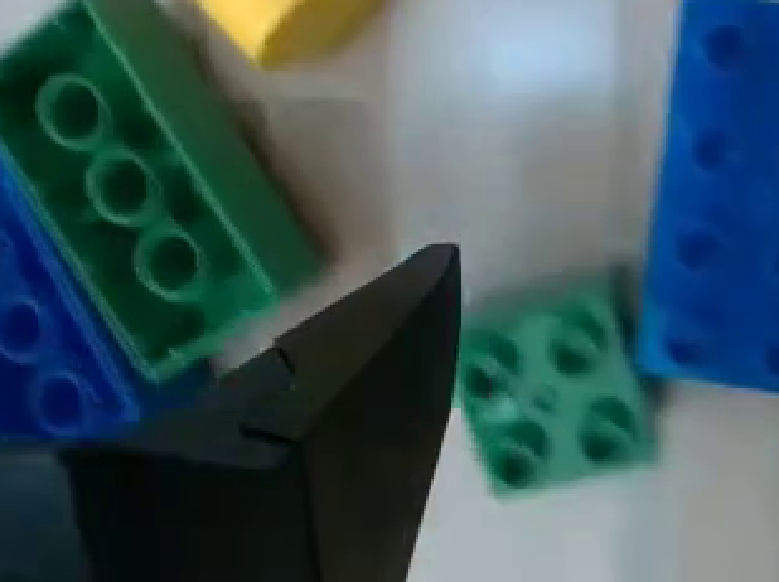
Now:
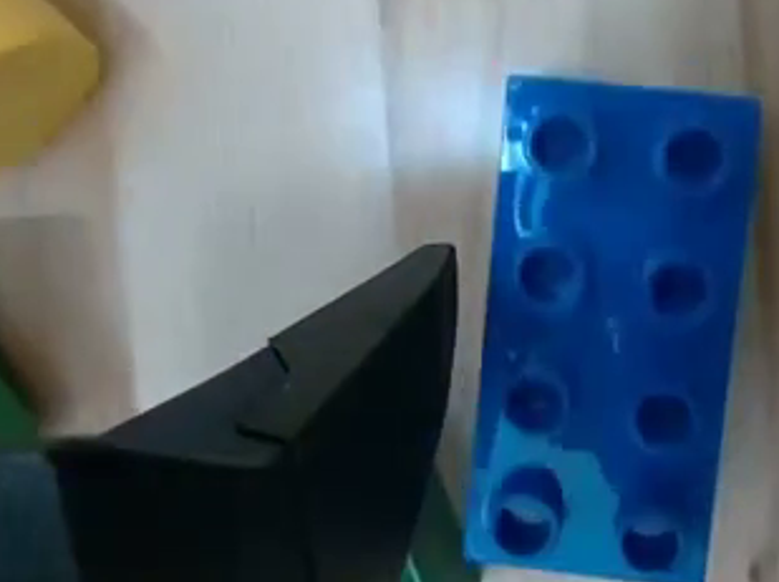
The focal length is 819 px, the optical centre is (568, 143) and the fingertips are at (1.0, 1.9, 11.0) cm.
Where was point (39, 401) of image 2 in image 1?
[324, 249]
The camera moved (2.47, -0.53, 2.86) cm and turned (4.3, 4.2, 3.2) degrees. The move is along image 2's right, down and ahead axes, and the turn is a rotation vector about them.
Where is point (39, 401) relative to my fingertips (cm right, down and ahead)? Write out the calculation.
Match in image 1: (324, 249)
Lens distortion: small
Corrected for the turn = (324, 249) rotated by (-4.3, -4.2, -3.2) degrees = (262, 331)
Parallax in x = 262 - 39 = 223 px
Pixels from centre = 262 - 568 = -306 px
Depth = (focal length * move right - pixels from centre * move ahead) / parallax = (819 * 2.47 - (-306) * 2.86) / 223 = (2022.93 - (-875.16)) / 223 = 2898.09 / 223 = 13.0 cm
Right of the camera = (x - centre x) * depth / focal length = (39 - 568) * 13.0 / 819 = -8.4 cm
Down from the camera = (y - centre y) * depth / focal length = (401 - 143) * 13.0 / 819 = 4.1 cm
From the fingertips = (right, down, depth) - fingertips = (-8.4, 4.1, 13.0) - (1.0, 1.9, 11.0) = (-9.4, 2.2, 2.0) cm
Between the fingers? no
